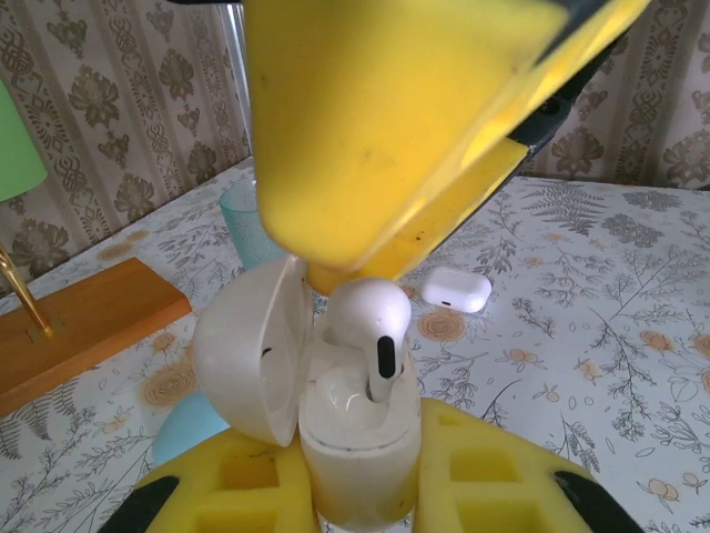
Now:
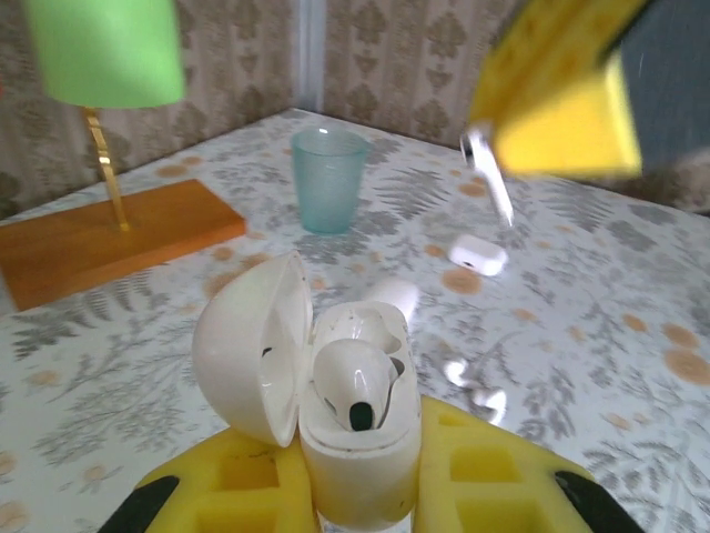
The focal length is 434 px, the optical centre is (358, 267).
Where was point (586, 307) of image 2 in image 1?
[594, 330]
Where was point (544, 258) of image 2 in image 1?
[536, 277]
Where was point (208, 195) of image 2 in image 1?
[147, 275]
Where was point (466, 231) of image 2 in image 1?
[441, 261]
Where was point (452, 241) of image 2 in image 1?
[425, 277]
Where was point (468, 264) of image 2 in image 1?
[447, 303]
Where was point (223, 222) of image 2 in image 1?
[164, 303]
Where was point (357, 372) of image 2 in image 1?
moved
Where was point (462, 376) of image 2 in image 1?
hidden
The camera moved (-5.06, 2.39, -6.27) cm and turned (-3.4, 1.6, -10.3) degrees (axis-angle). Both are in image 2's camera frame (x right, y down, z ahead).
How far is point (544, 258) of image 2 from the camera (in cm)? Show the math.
Match in image 1: (536, 277)
Lens distortion: small
With the camera's turn undone = (536, 277) rotated by (3.4, -1.6, 10.3) degrees = (519, 282)
Disparity in x = 519 − 544 = -25 px
Pixels from centre = 519 − 358 = 161 px
Depth = (focal length × move right − pixels from centre × move ahead) ÷ disparity = (434 × (-5.06) − 161 × (-6.27)) ÷ (-25) = (-2196.04 − (-1009.47)) ÷ (-25) = -1186.57 ÷ (-25) = 47.5 cm
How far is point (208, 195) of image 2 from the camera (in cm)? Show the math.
Match in image 1: (147, 275)
Lens distortion: small
With the camera's turn undone = (147, 275) rotated by (3.4, -1.6, 10.3) degrees = (135, 210)
Disparity in x = 135 − 208 = -73 px
Pixels from centre = 135 − 358 = -223 px
Depth = (focal length × move right − pixels from centre × move ahead) ÷ disparity = (434 × (-5.06) − (-223) × (-6.27)) ÷ (-73) = (-2196.04 − 1398.21) ÷ (-73) = -3594.25 ÷ (-73) = 49.2 cm
